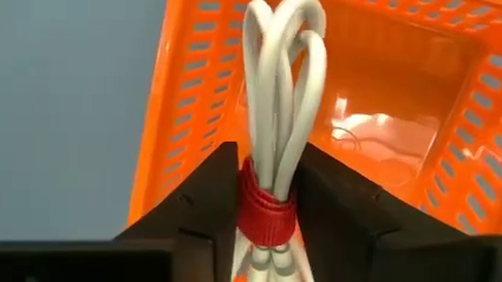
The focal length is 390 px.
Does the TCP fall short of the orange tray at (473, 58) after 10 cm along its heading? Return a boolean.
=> false
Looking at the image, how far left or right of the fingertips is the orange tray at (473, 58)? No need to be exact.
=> 0.08 m to the right, roughly.
